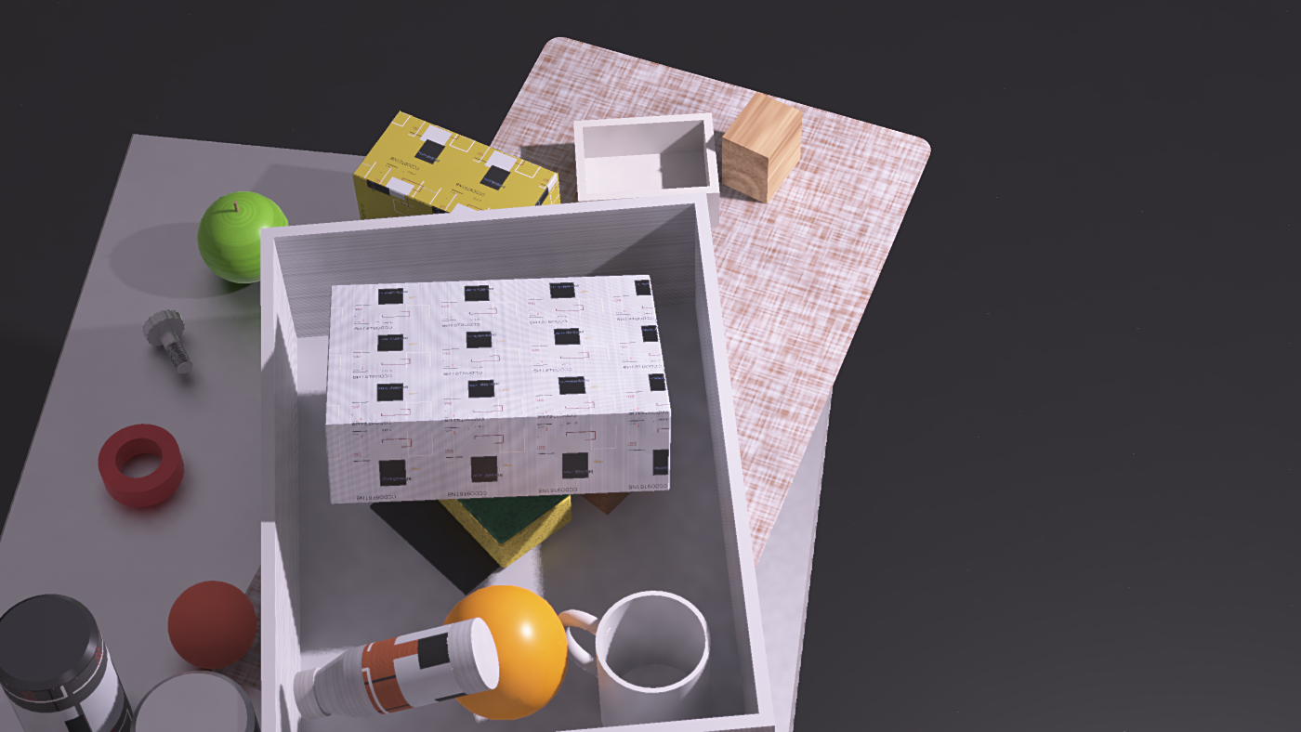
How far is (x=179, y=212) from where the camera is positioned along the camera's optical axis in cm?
185.4

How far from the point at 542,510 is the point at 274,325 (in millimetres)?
213

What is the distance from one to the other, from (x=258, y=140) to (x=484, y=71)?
26.6 centimetres

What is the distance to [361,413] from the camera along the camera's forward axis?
1.53m

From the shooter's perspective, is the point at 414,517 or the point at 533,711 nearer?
the point at 533,711

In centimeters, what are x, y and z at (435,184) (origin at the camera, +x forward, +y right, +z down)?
(176.3, -15.0, -12.7)

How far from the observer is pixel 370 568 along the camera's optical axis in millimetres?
1675

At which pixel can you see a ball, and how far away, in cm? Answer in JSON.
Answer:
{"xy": [212, 624], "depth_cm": 159.6}

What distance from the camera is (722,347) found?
1629mm

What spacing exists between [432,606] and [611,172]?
0.38 metres

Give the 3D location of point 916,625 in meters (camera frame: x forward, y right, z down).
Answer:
(2.445, 0.258, 0.252)

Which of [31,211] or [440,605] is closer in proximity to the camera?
[440,605]

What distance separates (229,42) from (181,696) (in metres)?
1.51

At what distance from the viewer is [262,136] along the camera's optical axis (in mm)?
2811

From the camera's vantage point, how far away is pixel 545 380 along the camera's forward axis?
1.56 metres

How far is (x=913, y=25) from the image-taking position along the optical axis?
113.66 inches

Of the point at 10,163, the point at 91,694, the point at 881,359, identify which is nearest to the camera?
the point at 91,694

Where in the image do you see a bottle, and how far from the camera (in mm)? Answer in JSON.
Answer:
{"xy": [401, 673], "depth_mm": 1481}

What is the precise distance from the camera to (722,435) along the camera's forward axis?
5.272 feet
